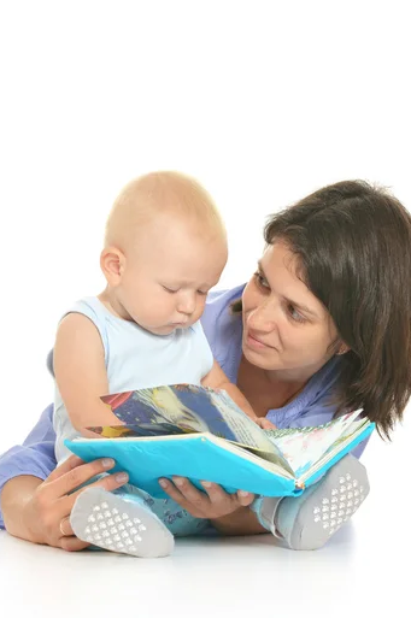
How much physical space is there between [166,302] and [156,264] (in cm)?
10

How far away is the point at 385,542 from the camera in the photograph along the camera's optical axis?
8.94 feet

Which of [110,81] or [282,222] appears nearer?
[282,222]

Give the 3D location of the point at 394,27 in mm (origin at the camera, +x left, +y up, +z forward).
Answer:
(-849, 1266, 5024)

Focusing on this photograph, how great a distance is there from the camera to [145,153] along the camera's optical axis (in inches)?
197

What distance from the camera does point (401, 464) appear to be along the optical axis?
13.8 feet

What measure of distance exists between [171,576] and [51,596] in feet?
0.88

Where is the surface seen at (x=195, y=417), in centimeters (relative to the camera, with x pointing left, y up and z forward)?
(2, -22, 227)

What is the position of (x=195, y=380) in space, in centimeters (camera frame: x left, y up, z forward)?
(2, -18, 281)

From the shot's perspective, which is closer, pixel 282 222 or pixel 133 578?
pixel 133 578

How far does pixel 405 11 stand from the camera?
5.04 meters

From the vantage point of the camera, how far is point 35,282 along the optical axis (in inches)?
192

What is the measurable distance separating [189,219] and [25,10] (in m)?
2.92

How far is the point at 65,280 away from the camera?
4.85 m

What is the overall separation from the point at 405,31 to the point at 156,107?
1170 millimetres

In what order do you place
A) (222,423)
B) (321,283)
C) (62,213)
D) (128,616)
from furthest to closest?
1. (62,213)
2. (321,283)
3. (222,423)
4. (128,616)

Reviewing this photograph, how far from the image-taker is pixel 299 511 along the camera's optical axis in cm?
250

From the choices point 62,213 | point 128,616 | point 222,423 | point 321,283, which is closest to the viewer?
point 128,616

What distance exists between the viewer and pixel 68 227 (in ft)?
16.1

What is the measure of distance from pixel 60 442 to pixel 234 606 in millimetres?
827

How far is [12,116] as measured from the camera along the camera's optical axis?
506 cm

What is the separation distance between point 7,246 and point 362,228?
2430mm

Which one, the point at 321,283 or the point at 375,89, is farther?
the point at 375,89
